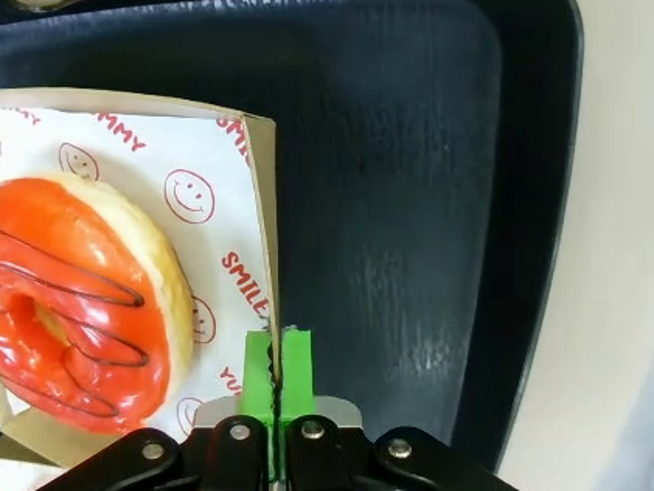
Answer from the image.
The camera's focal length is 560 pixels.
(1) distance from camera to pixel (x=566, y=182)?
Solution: 17.1 centimetres
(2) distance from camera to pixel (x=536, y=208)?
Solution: 18.4 centimetres
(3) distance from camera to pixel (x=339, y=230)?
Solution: 21.0 centimetres
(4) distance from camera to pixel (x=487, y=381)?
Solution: 23.1 centimetres
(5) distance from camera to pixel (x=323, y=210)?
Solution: 20.5 centimetres
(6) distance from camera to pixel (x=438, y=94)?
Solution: 18.4 centimetres
